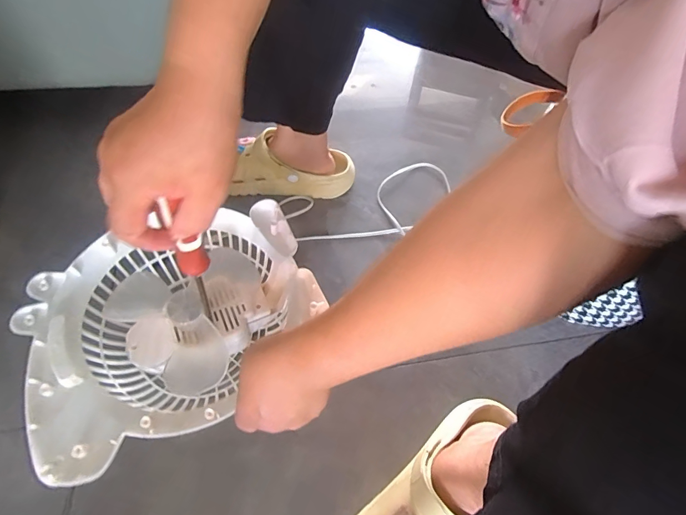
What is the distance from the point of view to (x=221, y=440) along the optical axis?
16.11 inches

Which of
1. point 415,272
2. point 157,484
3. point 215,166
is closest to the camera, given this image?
point 415,272

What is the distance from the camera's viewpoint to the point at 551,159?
159 mm

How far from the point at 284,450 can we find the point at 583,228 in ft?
1.20

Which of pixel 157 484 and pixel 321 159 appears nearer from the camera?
pixel 157 484

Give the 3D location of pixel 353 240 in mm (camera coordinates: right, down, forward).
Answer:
(17, -27, 588)

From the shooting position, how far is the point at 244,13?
22.2 centimetres

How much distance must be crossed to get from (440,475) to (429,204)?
42.7cm

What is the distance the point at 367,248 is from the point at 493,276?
15.95 inches

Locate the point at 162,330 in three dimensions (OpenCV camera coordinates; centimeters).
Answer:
(-20.3, 8.2, 43.6)

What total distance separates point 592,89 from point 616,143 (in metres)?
0.02

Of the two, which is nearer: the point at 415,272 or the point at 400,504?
the point at 415,272

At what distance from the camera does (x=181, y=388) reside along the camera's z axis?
0.42 m

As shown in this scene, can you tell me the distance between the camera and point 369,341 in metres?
0.23

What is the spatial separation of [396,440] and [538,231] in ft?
1.09

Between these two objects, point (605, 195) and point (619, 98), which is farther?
point (605, 195)

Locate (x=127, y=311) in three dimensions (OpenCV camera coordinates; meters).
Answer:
(-0.230, 0.057, 0.411)

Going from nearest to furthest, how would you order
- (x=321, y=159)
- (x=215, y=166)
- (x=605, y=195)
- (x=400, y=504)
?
1. (x=605, y=195)
2. (x=215, y=166)
3. (x=400, y=504)
4. (x=321, y=159)

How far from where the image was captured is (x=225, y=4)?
0.21 meters

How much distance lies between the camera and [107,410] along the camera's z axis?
35.3cm

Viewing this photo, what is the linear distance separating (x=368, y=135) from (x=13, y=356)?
704 mm

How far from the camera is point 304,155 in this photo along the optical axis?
1.860 ft

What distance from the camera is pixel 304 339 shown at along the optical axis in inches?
9.99
